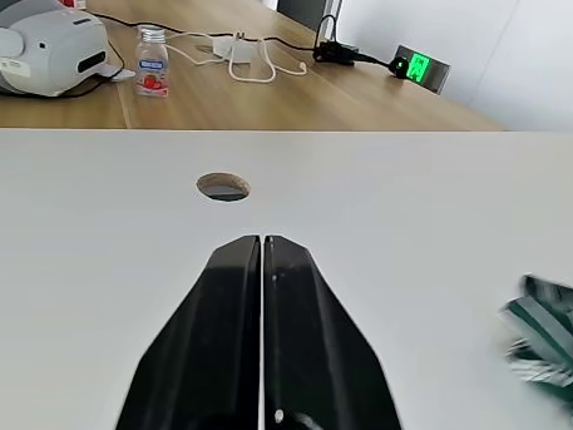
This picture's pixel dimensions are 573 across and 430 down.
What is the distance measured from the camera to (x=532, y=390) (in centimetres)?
22.5

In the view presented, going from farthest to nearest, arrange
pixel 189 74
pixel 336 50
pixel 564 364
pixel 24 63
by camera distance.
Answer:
1. pixel 336 50
2. pixel 189 74
3. pixel 24 63
4. pixel 564 364

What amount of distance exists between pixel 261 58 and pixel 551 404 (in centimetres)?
69.9

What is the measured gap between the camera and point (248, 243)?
0.279 feet

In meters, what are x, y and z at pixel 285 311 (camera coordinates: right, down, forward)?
(0.000, 0.016, 0.064)

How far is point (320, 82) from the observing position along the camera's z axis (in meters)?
0.70

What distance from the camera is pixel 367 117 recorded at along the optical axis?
1.961 ft

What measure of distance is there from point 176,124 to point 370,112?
1.061ft

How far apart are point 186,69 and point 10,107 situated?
27.6 cm

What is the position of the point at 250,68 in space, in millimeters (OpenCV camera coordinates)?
(-64, -257, 675)

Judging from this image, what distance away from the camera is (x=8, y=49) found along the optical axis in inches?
14.19

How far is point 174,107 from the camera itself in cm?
47.9

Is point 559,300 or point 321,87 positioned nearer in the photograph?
point 559,300

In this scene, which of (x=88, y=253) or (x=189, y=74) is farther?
(x=189, y=74)

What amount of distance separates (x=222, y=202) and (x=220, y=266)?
0.25 m

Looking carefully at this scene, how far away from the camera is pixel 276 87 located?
0.62m

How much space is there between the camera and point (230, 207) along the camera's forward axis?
321 mm

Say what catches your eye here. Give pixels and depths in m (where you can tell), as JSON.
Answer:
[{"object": "small clear bottle", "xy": [154, 59]}, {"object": "wooden table", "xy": [245, 94], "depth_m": 0.568}]
